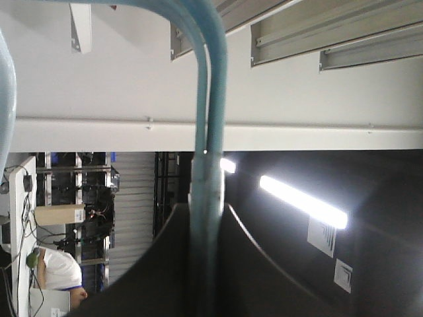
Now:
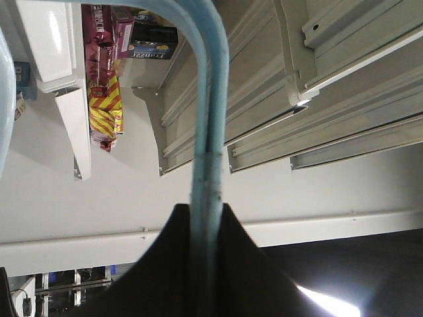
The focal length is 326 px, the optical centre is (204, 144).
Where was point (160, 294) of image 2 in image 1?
on the gripper
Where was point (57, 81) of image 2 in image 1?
out of view
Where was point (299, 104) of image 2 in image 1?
out of view
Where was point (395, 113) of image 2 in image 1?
out of view
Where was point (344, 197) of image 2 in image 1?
[365, 109]
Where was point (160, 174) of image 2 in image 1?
[172, 58]
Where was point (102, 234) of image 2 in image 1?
[104, 119]
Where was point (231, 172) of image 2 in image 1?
[252, 65]
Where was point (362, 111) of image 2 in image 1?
out of view
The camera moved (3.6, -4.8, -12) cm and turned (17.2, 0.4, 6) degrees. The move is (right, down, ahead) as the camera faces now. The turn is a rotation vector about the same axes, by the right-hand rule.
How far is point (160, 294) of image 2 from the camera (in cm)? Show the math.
Match in image 1: it moves with the camera, so can't triangulate
Depth by eye ≈ 6.4 cm
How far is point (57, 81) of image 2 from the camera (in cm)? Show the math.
Match in image 1: out of view, so can't triangulate
Depth by eye ≈ 32.0 cm
